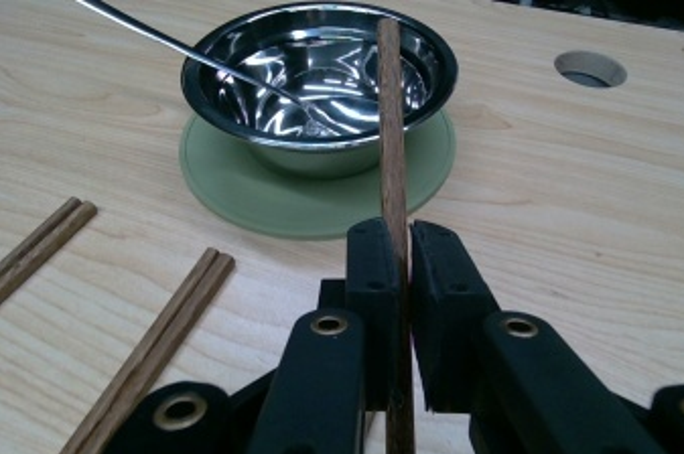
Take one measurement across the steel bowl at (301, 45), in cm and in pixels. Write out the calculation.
Real span ≈ 12.6 cm
Edges: (183, 90), (451, 90)
Span in the image = 451 - 183 = 268 px
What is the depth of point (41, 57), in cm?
32.2
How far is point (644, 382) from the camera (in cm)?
17.4
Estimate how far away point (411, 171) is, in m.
0.24
